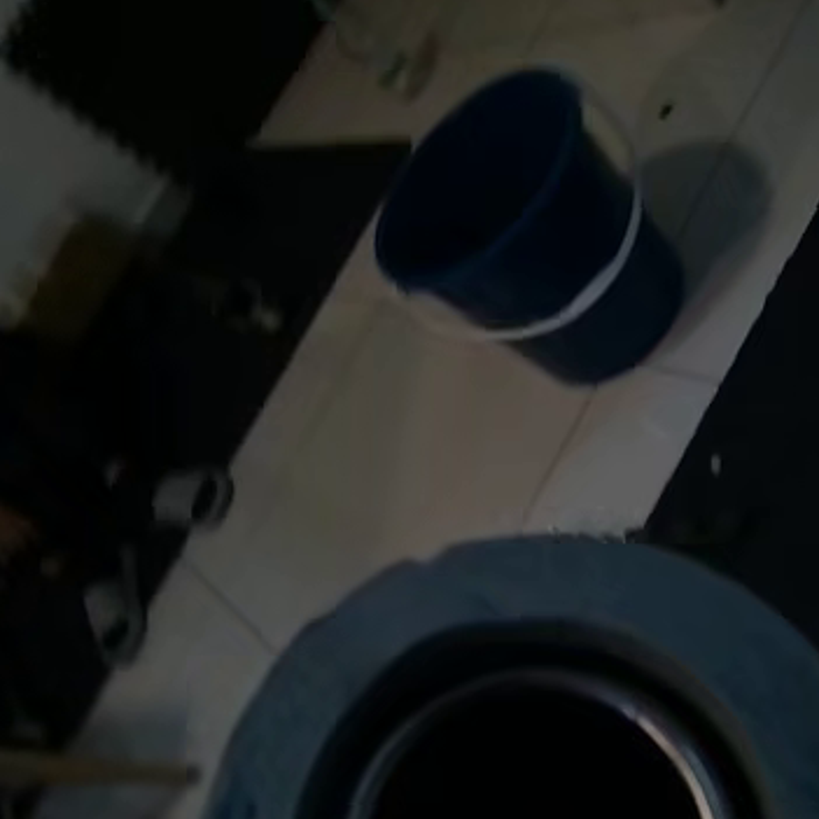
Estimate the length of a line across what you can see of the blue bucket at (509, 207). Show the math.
True size: about 32.5 cm
Opposite edges: (433, 131), (651, 349)
Size in the image = sqrt((651 - 433)^2 + (349 - 131)^2) = 308 px
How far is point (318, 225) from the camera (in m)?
1.61
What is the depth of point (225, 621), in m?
1.28
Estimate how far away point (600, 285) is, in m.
0.89
